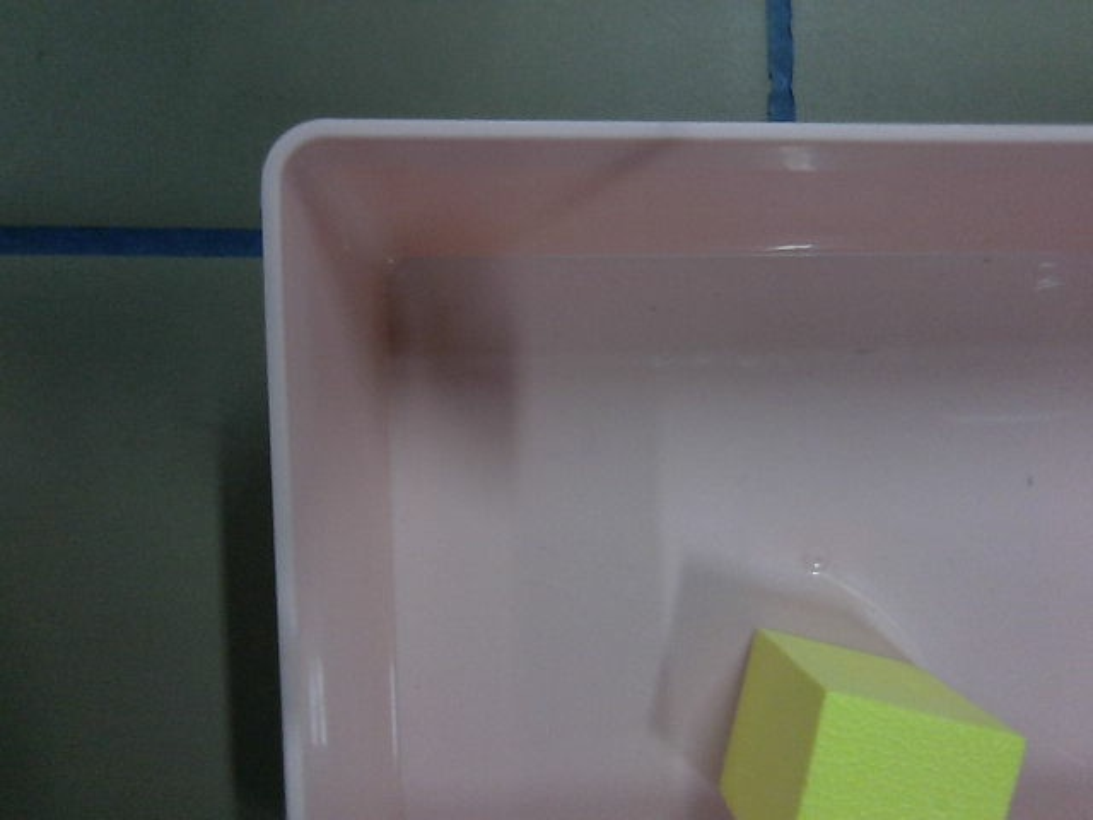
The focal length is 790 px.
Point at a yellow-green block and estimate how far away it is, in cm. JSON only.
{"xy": [844, 733], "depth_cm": 23.8}
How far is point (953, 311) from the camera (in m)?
0.31
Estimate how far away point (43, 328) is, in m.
0.30
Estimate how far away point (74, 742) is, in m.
0.30
